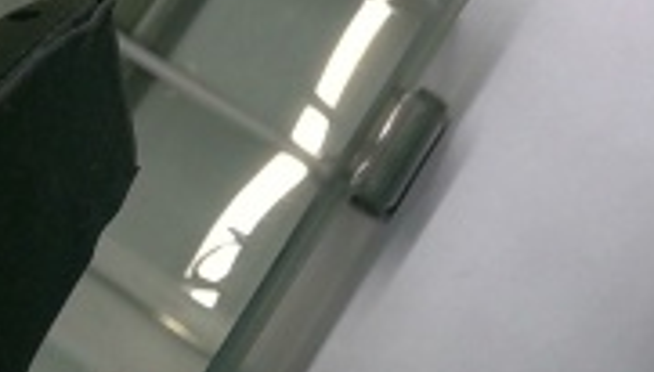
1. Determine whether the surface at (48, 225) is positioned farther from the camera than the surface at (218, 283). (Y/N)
N
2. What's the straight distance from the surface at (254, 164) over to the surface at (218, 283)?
About 0.028 meters
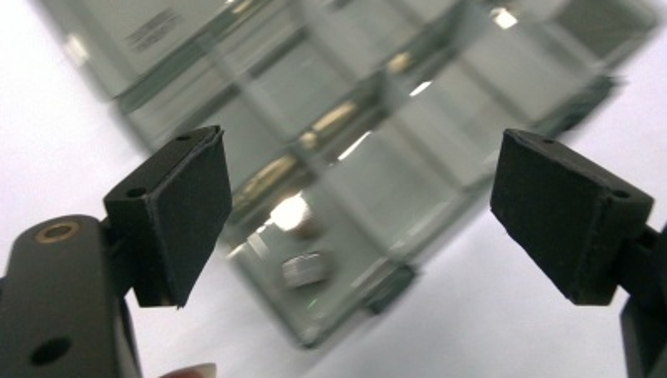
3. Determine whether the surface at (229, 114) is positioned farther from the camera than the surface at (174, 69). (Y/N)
Y
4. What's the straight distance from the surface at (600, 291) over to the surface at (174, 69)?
About 0.173 meters
